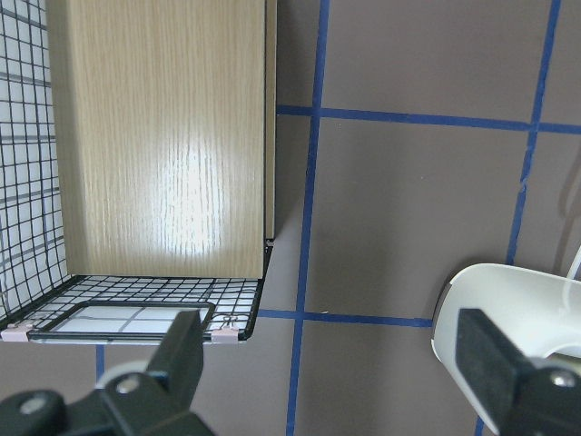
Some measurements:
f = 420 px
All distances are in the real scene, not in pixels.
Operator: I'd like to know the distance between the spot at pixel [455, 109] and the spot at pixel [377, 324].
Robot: About 26.3 cm.
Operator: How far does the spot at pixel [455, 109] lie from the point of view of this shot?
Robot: Around 46.9 cm.
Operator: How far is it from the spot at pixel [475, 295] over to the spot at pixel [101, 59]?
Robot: The distance is about 46.6 cm.
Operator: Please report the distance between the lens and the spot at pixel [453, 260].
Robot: 48.9 cm or so.
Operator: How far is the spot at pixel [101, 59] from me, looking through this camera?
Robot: The spot at pixel [101, 59] sits about 38.0 cm away.
